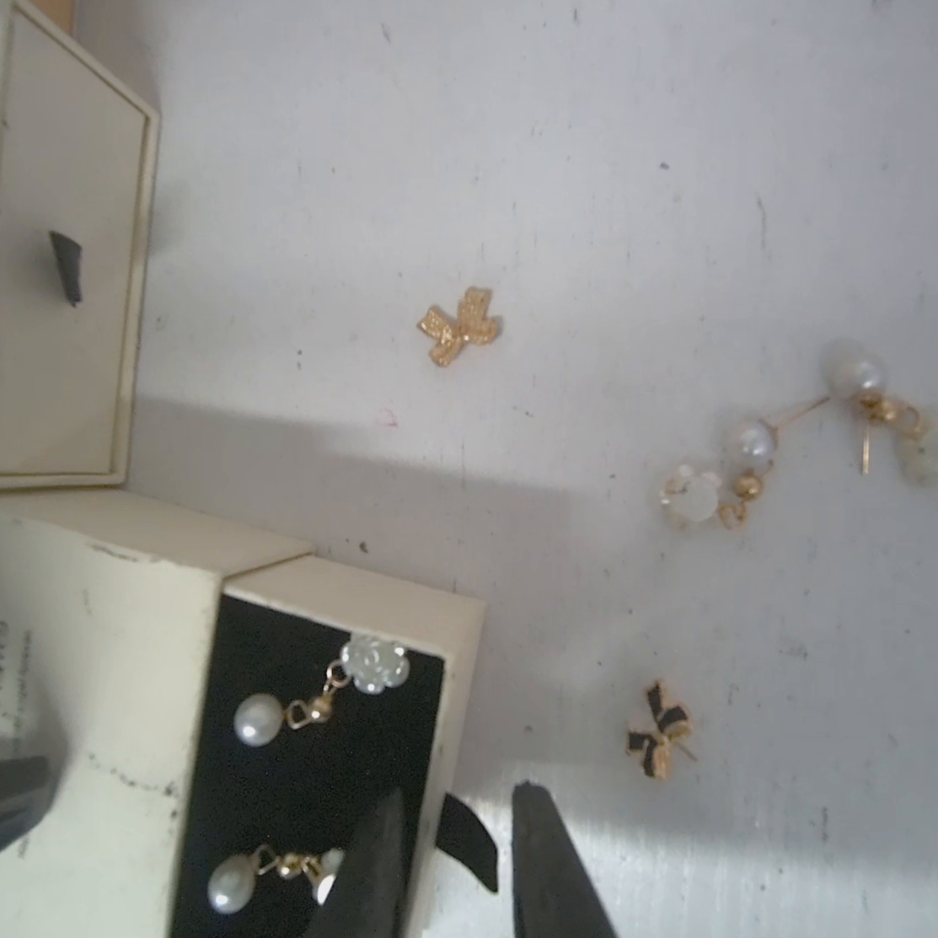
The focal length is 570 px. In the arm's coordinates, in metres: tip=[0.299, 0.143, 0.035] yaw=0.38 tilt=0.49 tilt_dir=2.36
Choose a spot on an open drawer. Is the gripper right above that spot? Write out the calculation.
Open drawer: at (449, 652)
Where the gripper would land: (436, 807)
Gap right in the image: about 0.004 m
Gap up in the image: about 0.028 m
Image right, in the arm's axes = (cos(yaw), sin(yaw)) = (cos(0.38), sin(0.38)) = (0.929, 0.371)
Image up, in the arm's axes = (-sin(yaw), cos(yaw)) = (-0.371, 0.929)
Move = gap right * image right + gap up * image up = 0.004 * (0.929, 0.371) + 0.028 * (-0.371, 0.929) = (-0.007, 0.027) m
Target = tip + move = (0.299, 0.143) + (-0.007, 0.027) = (0.292, 0.170) m
Length of the move = sqrt((-0.007)^2 + 0.027^2) = 0.028 m
Lined up (within 0.02 m)? 0.028 >= 0.02, so no
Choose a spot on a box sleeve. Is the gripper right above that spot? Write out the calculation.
Box sleeve: at (30, 624)
Where the gripper would land: (436, 807)
Gap right in the image: about -0.069 m
Gap up in the image: about 0.029 m
Image right, in the arm's axes = (cos(yaw), sin(yaw)) = (cos(0.38), sin(0.38)) = (0.929, 0.371)
Image up, in the arm's axes = (-sin(yaw), cos(yaw)) = (-0.371, 0.929)
Move = gap right * image right + gap up * image up = -0.069 * (0.929, 0.371) + 0.029 * (-0.371, 0.929) = (-0.075, 0.001) m
Target = tip + move = (0.299, 0.143) + (-0.075, 0.001) = (0.224, 0.144) m
Length of the move = sqrt((-0.075)^2 + 0.001^2) = 0.075 m
Lined up (within 0.02 m)? 0.075 >= 0.02, so no
